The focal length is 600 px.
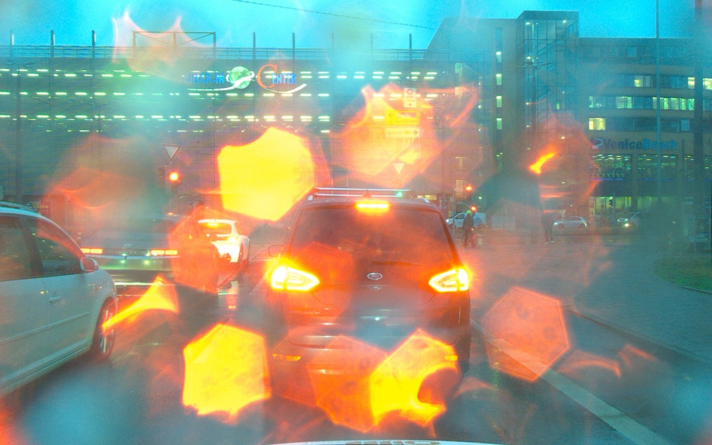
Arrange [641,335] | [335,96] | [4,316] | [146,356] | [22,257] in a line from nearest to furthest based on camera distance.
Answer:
1. [4,316]
2. [22,257]
3. [641,335]
4. [146,356]
5. [335,96]

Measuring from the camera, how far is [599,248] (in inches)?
945

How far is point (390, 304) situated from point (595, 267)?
1242 centimetres

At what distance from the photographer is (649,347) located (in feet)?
24.8

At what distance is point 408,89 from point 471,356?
76.9 ft

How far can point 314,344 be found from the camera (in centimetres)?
459

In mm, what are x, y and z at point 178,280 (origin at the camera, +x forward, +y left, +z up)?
(9800, 3001, -969)

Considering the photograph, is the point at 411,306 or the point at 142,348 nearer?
the point at 411,306

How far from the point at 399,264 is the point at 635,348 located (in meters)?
4.44

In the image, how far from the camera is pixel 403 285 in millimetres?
4697

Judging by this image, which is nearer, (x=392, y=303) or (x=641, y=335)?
(x=392, y=303)

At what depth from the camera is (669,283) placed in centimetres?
1212

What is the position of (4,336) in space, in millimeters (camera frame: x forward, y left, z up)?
(4343, 2593, -817)

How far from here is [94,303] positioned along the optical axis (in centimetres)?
605

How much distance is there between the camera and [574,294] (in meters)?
11.3

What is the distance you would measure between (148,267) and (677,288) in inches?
383

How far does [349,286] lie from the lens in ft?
15.3

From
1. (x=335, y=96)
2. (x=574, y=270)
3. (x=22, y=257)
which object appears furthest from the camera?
(x=335, y=96)

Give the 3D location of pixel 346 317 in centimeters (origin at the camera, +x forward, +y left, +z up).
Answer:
(464, 12, -73)

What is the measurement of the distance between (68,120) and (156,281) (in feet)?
261

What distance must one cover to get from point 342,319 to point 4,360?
2.47 meters

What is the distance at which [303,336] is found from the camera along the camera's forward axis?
15.2ft

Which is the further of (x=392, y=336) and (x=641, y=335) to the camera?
(x=641, y=335)
